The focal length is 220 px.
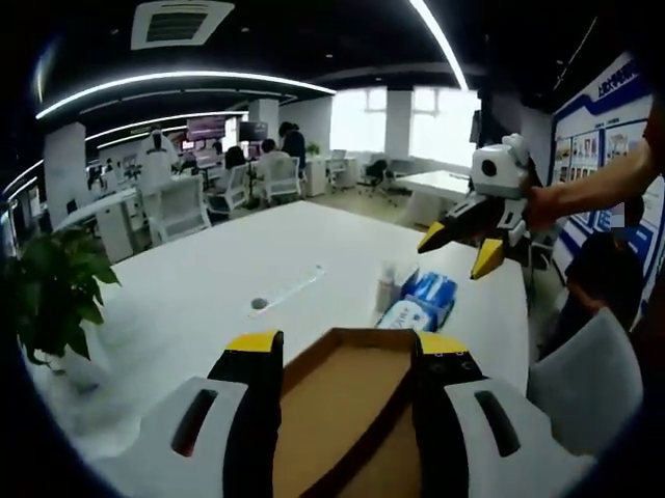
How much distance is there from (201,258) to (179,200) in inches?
52.77

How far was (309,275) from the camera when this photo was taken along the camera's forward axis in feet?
1.945

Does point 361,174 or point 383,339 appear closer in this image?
point 383,339

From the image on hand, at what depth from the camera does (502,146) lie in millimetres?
212

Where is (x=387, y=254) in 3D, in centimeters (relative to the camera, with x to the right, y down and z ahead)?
(14.8, 4.4, 71.6)

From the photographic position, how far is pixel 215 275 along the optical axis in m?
0.554

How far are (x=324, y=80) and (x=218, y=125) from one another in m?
3.121

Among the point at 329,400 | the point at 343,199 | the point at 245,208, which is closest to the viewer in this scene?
the point at 329,400

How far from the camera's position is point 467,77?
2.652 meters

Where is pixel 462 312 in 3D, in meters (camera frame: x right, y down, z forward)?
(0.292, 0.173, 0.456)

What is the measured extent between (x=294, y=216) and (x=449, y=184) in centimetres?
209.2

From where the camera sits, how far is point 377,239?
2.712ft

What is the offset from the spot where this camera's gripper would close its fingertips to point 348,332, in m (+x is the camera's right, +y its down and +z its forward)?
(0.013, 0.102, 0.222)

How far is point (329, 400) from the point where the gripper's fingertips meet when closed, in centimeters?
19.4

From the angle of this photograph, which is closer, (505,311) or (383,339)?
(383,339)

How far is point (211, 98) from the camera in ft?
13.438

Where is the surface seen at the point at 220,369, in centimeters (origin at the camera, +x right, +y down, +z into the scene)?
(-4.7, 4.9, 6.5)

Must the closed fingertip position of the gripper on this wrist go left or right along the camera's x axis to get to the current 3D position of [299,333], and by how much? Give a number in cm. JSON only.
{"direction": "left", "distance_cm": 8.1}

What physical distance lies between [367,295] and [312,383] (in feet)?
0.918

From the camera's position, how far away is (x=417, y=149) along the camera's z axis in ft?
14.263

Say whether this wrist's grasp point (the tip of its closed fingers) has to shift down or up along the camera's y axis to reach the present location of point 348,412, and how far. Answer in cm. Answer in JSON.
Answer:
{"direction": "down", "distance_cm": 15.4}

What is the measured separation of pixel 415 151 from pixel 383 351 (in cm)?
486.5

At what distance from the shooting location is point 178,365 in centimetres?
27.5

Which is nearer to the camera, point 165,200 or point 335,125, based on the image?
point 165,200

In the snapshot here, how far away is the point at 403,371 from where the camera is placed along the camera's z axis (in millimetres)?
241

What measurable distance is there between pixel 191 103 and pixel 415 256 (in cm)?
643.5

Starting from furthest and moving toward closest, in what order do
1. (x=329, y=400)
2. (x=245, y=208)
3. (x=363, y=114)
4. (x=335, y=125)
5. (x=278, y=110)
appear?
1. (x=278, y=110)
2. (x=335, y=125)
3. (x=363, y=114)
4. (x=245, y=208)
5. (x=329, y=400)
